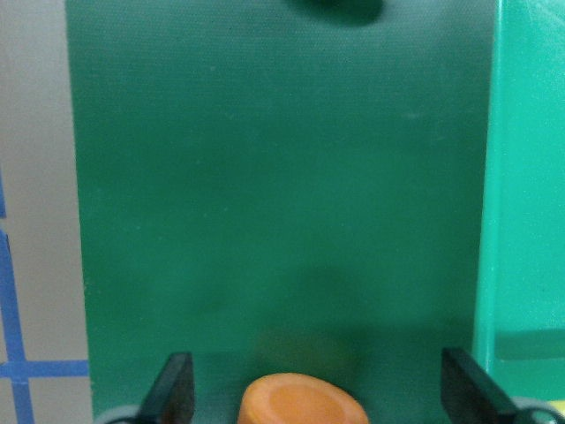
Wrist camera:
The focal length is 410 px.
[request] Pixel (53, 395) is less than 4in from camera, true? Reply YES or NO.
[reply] NO
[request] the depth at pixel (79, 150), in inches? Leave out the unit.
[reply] 5.8
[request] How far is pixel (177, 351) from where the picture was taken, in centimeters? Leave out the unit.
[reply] 15.8
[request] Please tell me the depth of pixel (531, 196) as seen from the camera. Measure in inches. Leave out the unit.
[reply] 8.7
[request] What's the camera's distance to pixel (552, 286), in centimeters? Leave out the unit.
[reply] 22.8
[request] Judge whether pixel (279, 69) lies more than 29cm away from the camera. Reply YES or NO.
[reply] NO
